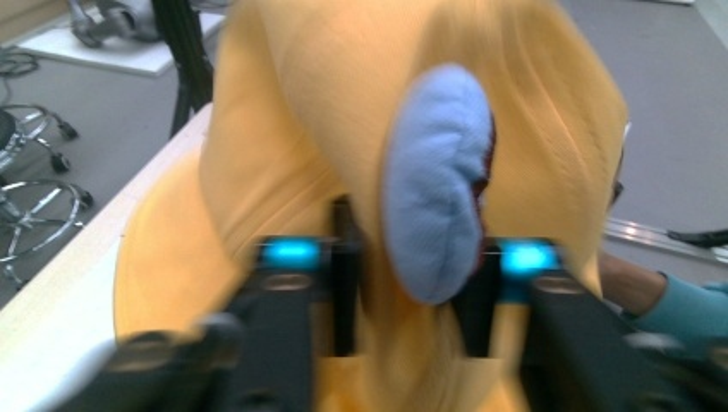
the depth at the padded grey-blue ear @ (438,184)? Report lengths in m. 0.07 m
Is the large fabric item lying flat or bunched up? It is bunched up and raised, with loose folds.
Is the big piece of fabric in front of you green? No, the big piece of fabric is yellow-orange.
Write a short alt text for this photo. Gripper at a yellow-orange fabric item with a padded blue-grey piece
